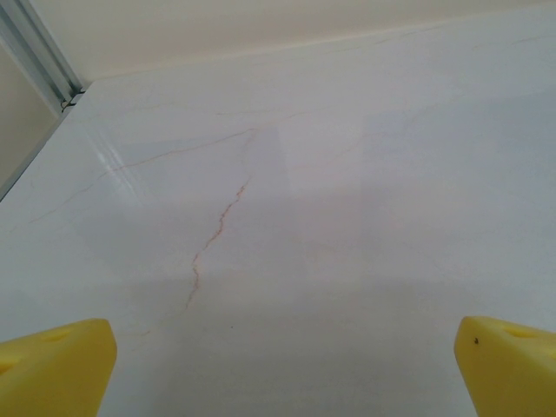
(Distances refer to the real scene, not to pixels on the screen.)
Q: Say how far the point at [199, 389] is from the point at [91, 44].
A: 443 millimeters.
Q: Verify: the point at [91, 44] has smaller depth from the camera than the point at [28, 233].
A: No.
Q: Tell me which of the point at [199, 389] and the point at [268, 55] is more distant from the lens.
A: The point at [268, 55].
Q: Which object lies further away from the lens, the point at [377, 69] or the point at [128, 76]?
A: The point at [128, 76].
